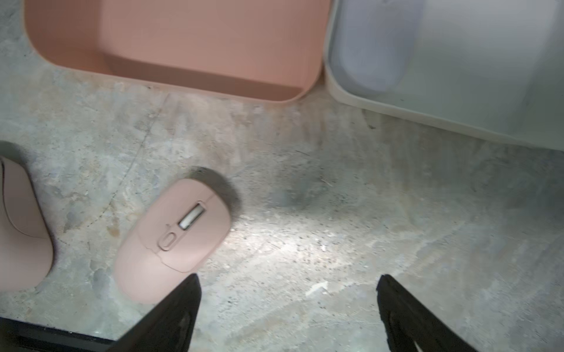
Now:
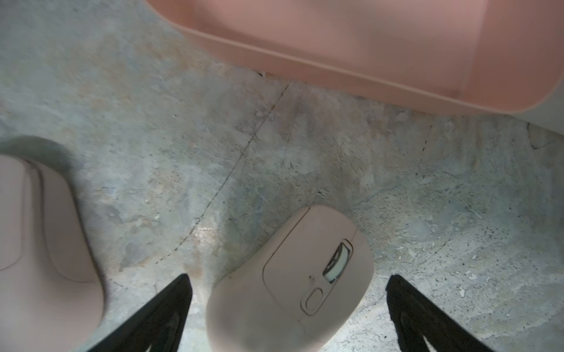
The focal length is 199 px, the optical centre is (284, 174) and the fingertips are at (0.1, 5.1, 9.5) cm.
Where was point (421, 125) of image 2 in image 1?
[274, 115]
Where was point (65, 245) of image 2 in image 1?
[22, 212]
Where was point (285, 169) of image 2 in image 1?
[173, 155]
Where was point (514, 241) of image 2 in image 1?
[363, 204]
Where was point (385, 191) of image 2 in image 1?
[250, 168]
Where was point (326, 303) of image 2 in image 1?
[180, 243]
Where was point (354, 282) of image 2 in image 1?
[209, 231]
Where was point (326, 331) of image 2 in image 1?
[183, 264]
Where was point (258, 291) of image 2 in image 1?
[132, 234]
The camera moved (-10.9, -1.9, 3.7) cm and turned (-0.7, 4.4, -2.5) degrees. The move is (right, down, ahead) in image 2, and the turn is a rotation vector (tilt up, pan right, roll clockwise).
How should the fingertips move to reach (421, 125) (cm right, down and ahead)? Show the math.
Same point in image 1: (274, 115)
Lens distortion: small
Without the rotation = (274, 115) rotated by (0.7, -4.4, 2.5) degrees = (261, 111)
Parallax in x = 261 - 421 = -160 px
Pixels from centre = 261 - 284 = -23 px
Depth = (focal length * move right - pixels from centre * move ahead) / parallax = (199 * (-10.9) - (-23) * 3.7) / (-160) = (-2169.1 - (-85.1)) / (-160) = -2084 / (-160) = 13.0 cm
Right of the camera ≈ 9.0 cm
Down from the camera ≈ -3.0 cm
Offset = (right, down, depth) - fingertips = (9.0, -3.0, 13.0) - (0.1, 5.1, 9.5) = (8.9, -8.1, 3.5) cm
Is that point where the fingertips would close? no
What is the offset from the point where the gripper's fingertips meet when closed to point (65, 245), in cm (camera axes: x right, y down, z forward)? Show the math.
Same point in image 1: (22, 212)
Lens distortion: small
Without the rotation = (22, 212) rotated by (0.7, -4.4, 2.5) degrees = (-26, 201)
Parallax in x = -26 - 65 = -91 px
Pixels from centre = -26 - 284 = -310 px
Depth = (focal length * move right - pixels from centre * move ahead) / parallax = (199 * (-10.9) - (-310) * 3.7) / (-91) = (-2169.1 - (-1147)) / (-91) = -1022.1 / (-91) = 11.2 cm
Right of the camera ≈ -12.4 cm
Down from the camera ≈ 3.7 cm
Offset = (right, down, depth) - fingertips = (-12.4, 3.7, 11.2) - (0.1, 5.1, 9.5) = (-12.5, -1.4, 1.7) cm
Is that point where the fingertips would close? no
